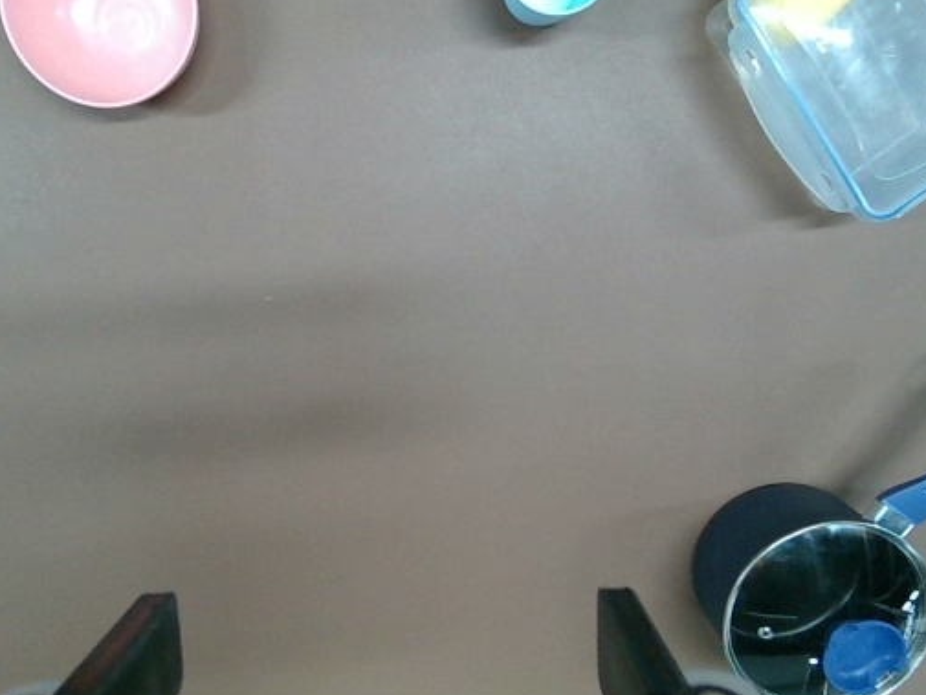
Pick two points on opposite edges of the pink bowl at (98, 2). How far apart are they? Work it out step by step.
Physical size ≈ 13.4 cm
Opposite edges: (0, 2), (197, 2)
Size in pixels = 197 - 0 = 197 px
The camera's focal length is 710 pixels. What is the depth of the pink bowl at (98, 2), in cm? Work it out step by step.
Depth = focal length * physical size / size in pixels = 710 * 13.4 / 197 = 48.3 cm
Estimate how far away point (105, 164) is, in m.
0.56
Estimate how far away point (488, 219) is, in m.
0.57
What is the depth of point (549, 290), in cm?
58.1
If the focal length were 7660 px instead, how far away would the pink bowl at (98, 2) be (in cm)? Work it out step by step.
Depth = focal length * physical size / size in pixels = 7660 * 13.4 / 197 = 521.0 cm
